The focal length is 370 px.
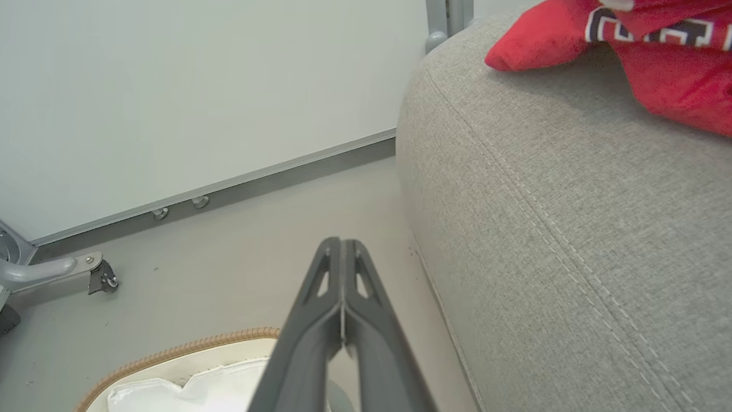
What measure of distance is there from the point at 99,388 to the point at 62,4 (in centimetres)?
53.0

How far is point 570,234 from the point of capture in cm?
20.6

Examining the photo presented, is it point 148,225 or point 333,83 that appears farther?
point 148,225

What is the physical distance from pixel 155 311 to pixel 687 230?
725 mm

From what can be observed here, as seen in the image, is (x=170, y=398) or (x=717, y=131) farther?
(x=170, y=398)

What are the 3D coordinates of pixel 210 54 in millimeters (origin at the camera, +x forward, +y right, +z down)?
(580, -250, -245)

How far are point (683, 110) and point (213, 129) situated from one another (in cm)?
64.9

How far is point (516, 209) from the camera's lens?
23.4 cm

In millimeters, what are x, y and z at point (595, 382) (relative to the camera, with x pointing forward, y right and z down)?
(175, 105, 81)

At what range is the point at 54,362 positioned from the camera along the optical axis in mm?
597

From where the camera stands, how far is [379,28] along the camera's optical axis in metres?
0.61

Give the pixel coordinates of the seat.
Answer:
(601, 249)

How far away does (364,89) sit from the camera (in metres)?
0.68

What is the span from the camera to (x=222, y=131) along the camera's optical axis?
67.1 cm

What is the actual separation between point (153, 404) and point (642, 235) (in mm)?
499

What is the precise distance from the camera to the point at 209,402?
0.43m

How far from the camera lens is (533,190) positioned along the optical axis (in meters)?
0.23

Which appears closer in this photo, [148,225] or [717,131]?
[717,131]
